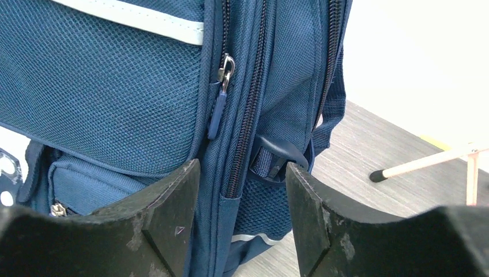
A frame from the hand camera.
> Is the bag at pixel <148, 83> located at the right of the gripper, in this picture?
No
> What's the left-right separation from the fingertips to the zip at pixel <252, 101> (millimeters)?
6 millimeters right
> How far ahead of the fingertips, along the gripper's axis, is the zip at pixel <252, 101> (millimeters)?
13 millimeters
> how far forward along the gripper's axis is the bag at pixel <148, 83> relative to the finger tips
(in millimeters)
15 millimeters
